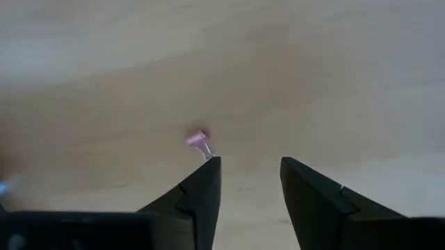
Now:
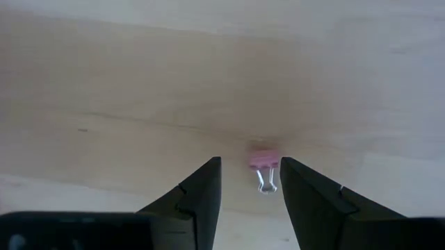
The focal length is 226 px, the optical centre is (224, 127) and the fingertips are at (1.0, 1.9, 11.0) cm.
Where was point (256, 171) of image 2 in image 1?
[195, 147]
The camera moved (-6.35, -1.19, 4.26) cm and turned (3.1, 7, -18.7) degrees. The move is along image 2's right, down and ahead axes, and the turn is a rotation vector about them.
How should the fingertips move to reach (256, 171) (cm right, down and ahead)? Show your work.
In image 1: (195, 147)
Lens distortion: small
Corrected for the turn = (195, 147) rotated by (-3.1, -7, 18.7) degrees = (159, 145)
Shift in x = 159 - 256 = -97 px
Pixels from centre = 159 - 224 = -65 px
Depth = (focal length * move right - pixels from centre * move ahead) / shift = (226 * (-6.35) - (-65) * 4.26) / (-97) = (-1435.1 - (-276.9)) / (-97) = -1158.2 / (-97) = 11.9 cm
Right of the camera = (x - centre x) * depth / focal length = (256 - 224) * 11.9 / 226 = 1.7 cm
Down from the camera = (y - centre y) * depth / focal length = (171 - 127) * 11.9 / 226 = 2.3 cm
From the fingertips = (right, down, depth) - fingertips = (1.7, 2.3, 11.9) - (1.0, 1.9, 11.0) = (0.7, 0.4, 0.9) cm
Between the fingers? maybe
